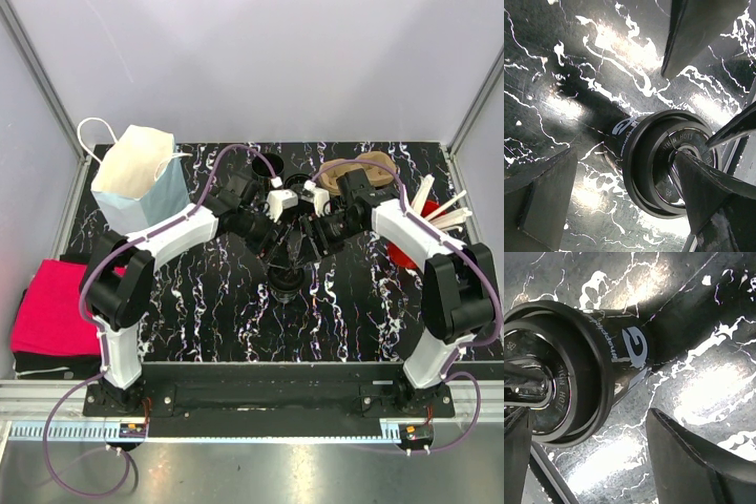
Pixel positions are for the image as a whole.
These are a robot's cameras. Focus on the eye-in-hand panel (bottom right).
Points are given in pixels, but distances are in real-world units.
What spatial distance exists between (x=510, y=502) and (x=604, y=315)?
127 mm

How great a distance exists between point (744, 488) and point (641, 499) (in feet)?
0.835

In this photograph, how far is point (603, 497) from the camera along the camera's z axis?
0.319 meters

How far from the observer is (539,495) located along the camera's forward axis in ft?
1.231

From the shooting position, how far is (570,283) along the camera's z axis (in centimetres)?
26.8

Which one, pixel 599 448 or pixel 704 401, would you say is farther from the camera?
pixel 599 448

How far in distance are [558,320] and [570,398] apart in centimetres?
4.3

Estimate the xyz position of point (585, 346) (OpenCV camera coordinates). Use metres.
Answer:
(-0.024, -0.017, 0.157)

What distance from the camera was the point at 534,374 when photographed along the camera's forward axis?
0.151 metres

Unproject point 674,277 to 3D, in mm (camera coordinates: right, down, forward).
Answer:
(32, -73, 221)

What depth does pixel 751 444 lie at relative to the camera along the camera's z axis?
0.741 feet

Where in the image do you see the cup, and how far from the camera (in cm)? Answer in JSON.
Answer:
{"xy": [605, 352], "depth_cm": 16.0}

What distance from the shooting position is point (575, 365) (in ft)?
0.492

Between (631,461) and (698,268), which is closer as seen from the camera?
(698,268)

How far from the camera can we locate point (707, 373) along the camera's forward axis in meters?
0.228

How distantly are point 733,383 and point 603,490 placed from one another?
17.9 cm

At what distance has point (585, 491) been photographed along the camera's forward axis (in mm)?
332

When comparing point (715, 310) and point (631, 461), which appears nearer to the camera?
point (715, 310)
